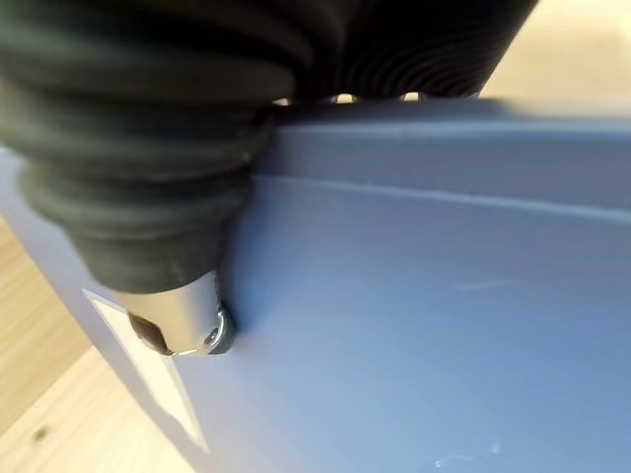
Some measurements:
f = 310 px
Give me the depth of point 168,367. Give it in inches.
6.6 inches
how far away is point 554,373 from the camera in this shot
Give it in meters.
0.061 meters
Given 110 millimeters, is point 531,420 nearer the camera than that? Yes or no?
yes
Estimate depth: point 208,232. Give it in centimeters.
7.8 centimeters
